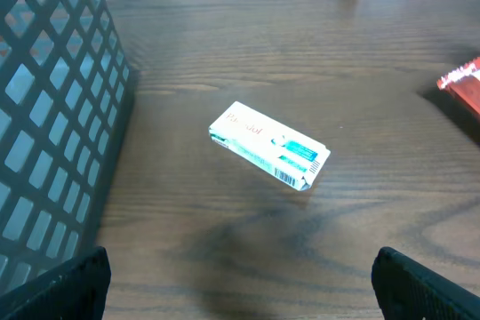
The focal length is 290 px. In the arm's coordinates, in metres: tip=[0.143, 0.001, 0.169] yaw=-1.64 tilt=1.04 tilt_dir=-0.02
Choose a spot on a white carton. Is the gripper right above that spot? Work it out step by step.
White carton: at (286, 154)
Going straight down, the gripper lands at: (257, 316)
Error right in the picture ≈ 0.035 m
Error up in the picture ≈ 0.148 m
Picture right, in the arm's axes = (cos(yaw), sin(yaw)) = (cos(-1.64), sin(-1.64)) = (-0.069, -0.998)
Picture up, in the arm's axes = (-sin(yaw), cos(yaw)) = (0.998, -0.069)
Move = error right · picture right + error up · picture up = 0.035 · (-0.069, -0.998) + 0.148 · (0.998, -0.069) = (0.145, -0.045) m
Target = tip + move = (0.143, 0.001) + (0.145, -0.045) = (0.288, -0.044) m
Length of the move = √(0.145² + (-0.045)²) = 0.152 m
Lined up (within 0.02 m)? 0.152 ≥ 0.02, so no
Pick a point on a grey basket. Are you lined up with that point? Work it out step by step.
Grey basket: at (44, 92)
Going straight down, the gripper lands at: (257, 316)
Error right in the picture ≈ -0.144 m
Error up in the picture ≈ 0.127 m
Picture right, in the arm's axes = (cos(yaw), sin(yaw)) = (cos(-1.64), sin(-1.64)) = (-0.069, -0.998)
Picture up, in the arm's axes = (-sin(yaw), cos(yaw)) = (0.998, -0.069)
Move = error right · picture right + error up · picture up = -0.144 · (-0.069, -0.998) + 0.127 · (0.998, -0.069) = (0.137, 0.135) m
Target = tip + move = (0.143, 0.001) + (0.137, 0.135) = (0.280, 0.136) m
Length of the move = √(0.137² + 0.135²) = 0.192 m
Lined up (within 0.02 m)? 0.192 ≥ 0.02, so no
